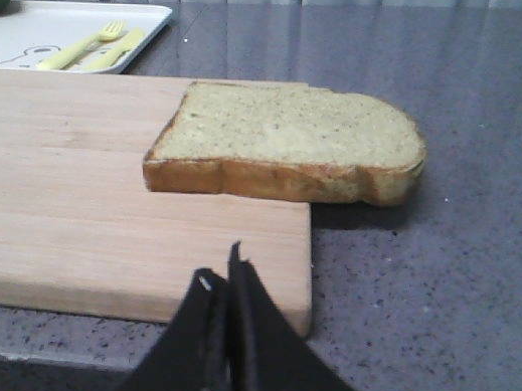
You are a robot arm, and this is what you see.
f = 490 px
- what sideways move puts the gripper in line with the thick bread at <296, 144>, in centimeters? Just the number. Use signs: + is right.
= 3.8
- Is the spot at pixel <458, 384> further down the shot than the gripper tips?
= yes
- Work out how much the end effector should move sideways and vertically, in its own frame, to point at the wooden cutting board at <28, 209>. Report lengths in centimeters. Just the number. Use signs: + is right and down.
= (-9.5, 3.3)
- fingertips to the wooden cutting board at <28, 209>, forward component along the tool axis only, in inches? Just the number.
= 4.8
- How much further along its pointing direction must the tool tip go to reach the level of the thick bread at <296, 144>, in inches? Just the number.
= 6.0
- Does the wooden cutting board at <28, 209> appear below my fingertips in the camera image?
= no
